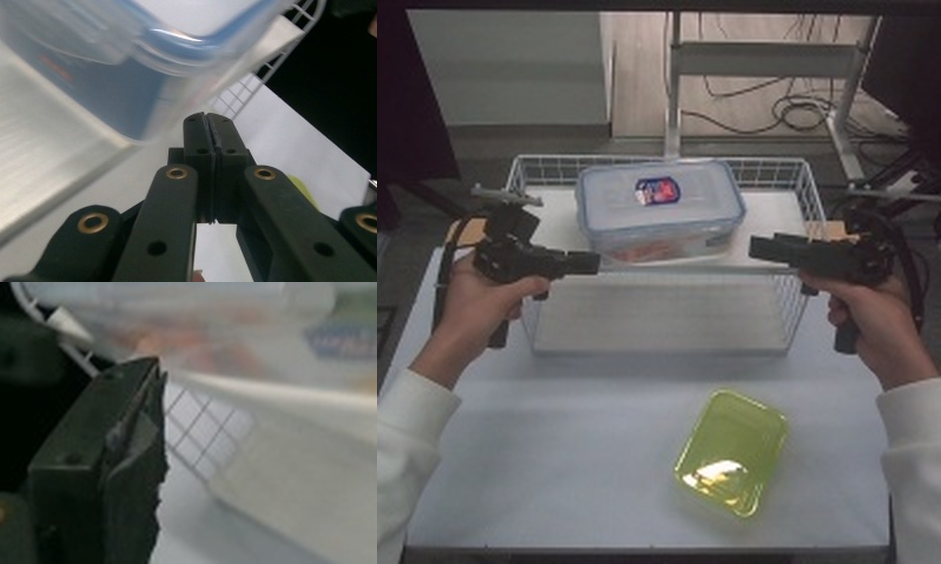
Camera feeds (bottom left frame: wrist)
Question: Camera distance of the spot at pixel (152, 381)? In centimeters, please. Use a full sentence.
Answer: The range from the camera to the spot at pixel (152, 381) is 10.1 cm.

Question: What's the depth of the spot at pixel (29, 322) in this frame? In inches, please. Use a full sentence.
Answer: The spot at pixel (29, 322) lies at roughly 10.8 in from the camera.

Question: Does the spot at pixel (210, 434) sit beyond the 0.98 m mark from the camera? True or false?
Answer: False

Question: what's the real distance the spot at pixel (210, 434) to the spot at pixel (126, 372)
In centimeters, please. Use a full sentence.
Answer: The distance separating the spot at pixel (210, 434) and the spot at pixel (126, 372) is roughly 45.5 cm.

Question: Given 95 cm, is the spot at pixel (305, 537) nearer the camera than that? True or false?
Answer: True

